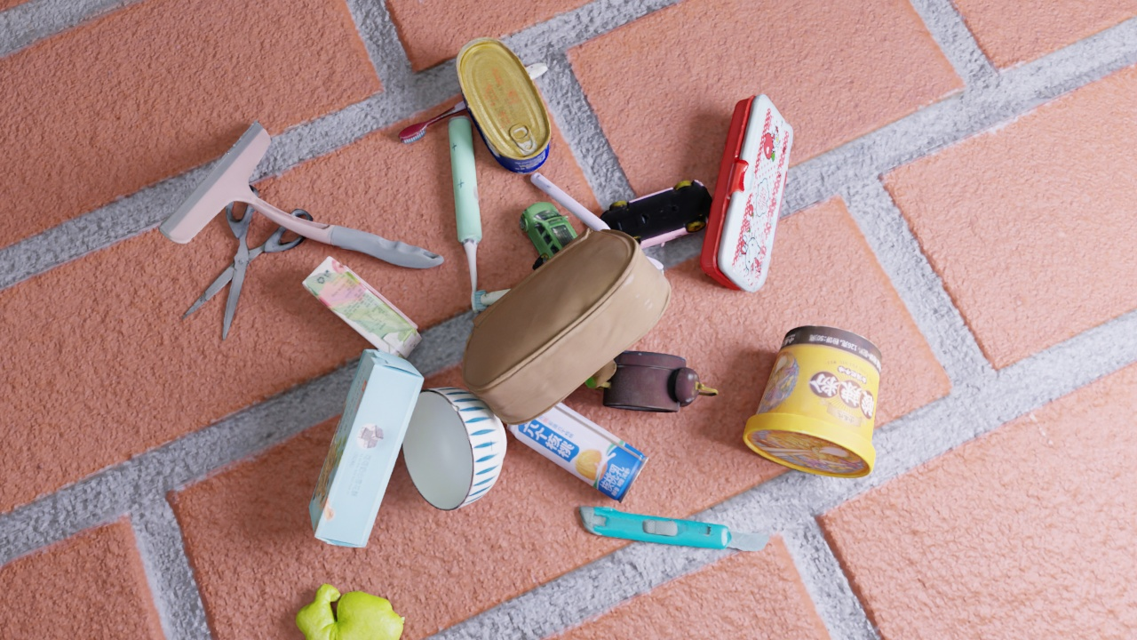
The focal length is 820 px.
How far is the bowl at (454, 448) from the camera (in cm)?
78.8
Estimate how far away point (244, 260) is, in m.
0.88
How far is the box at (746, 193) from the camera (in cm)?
84.5
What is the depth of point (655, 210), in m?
0.84
